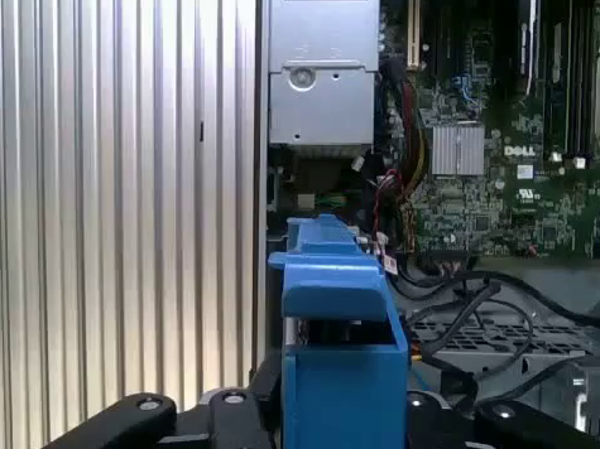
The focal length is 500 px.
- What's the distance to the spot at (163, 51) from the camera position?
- Approximately 46.4 cm.
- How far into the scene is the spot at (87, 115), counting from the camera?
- Approximately 46.8 cm.
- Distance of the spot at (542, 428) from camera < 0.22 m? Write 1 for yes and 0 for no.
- 1
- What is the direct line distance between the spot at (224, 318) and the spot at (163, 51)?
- Approximately 26.1 cm.
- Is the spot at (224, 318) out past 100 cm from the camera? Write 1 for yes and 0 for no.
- 0
